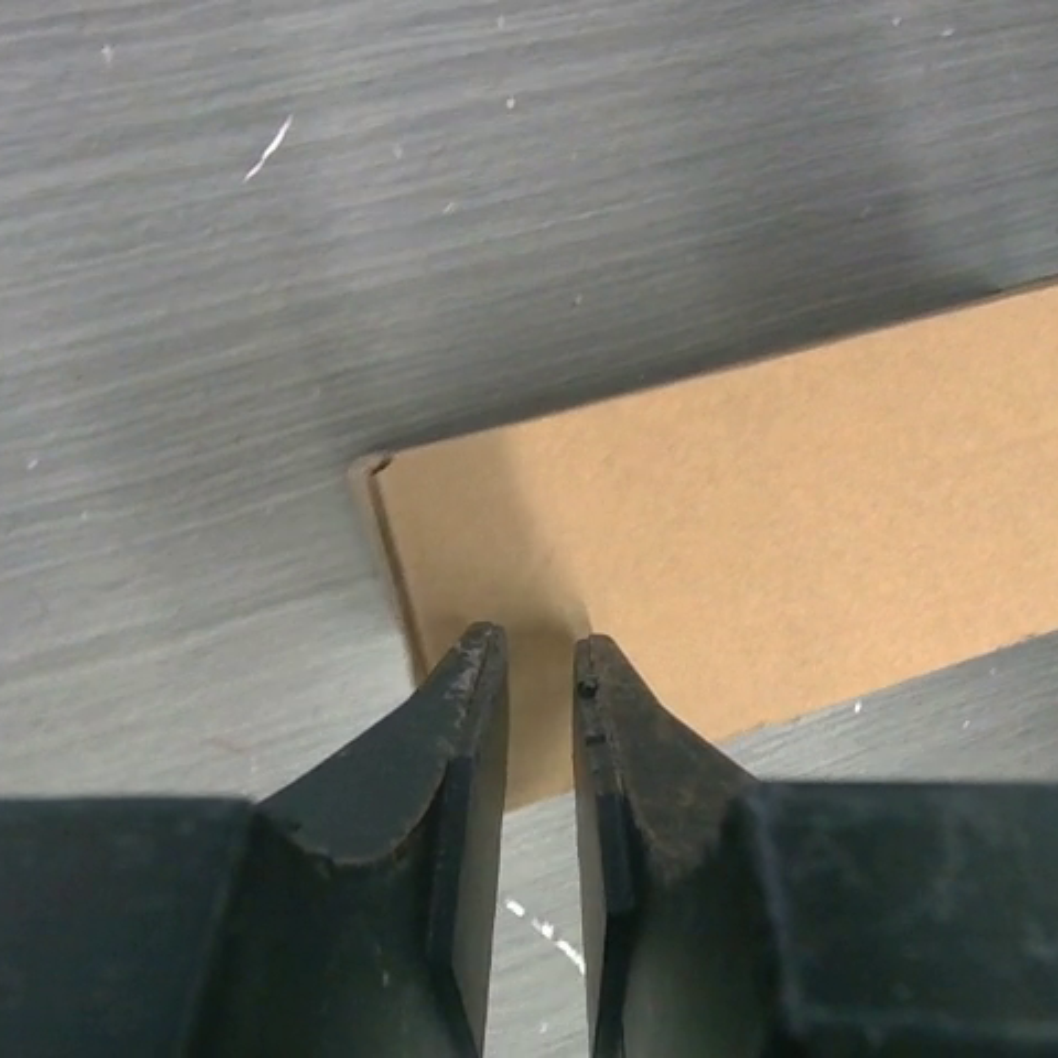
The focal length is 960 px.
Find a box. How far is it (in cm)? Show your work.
Location: (827, 516)
Opposite edges: (917, 319), (1001, 643)
Size in pixels = sqrt((1001 - 917)**2 + (643 - 319)**2) = 335 px
True size ~ 5.9 cm
Depth = focal length * true size / size in pixels = 960 * 5.9 / 335 = 16.9 cm
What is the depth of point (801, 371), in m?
0.162
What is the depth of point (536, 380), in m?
0.335
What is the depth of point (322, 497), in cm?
32.3
